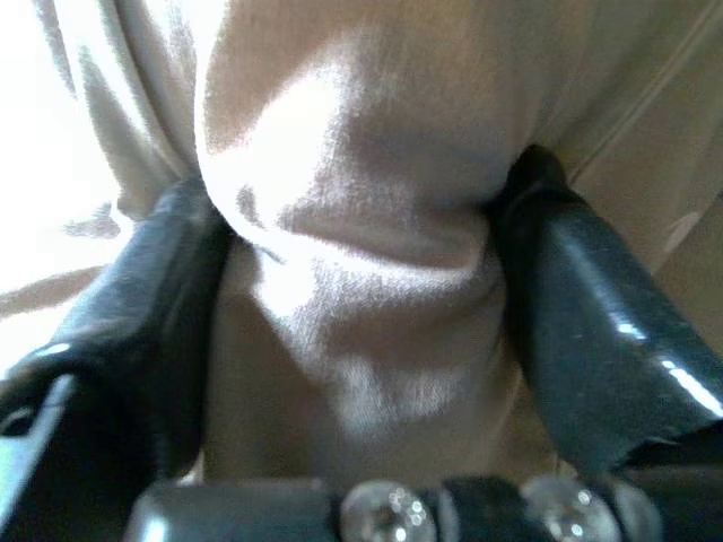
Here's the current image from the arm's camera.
Q1. Which has more distance from the camera: the cloth at (363, 134) or pixel (594, 160)?
A1. Pixel (594, 160).

Q2. What's the distance to pixel (468, 405) from the camera position? Give it in inches.
A2. ~2.7 inches.

Q3. Measure the cloth at (363, 134) to pixel (270, 219), straight line. Give it in inches.
A3. ~0.7 inches.

Q4. Is the gap between the camera and pixel (212, 295) smaller than 1.9 inches?
A4. No.

Q5. Estimate the real-world distance between pixel (281, 201) and pixel (594, 160). Give it in inches.
A5. ~2.6 inches.

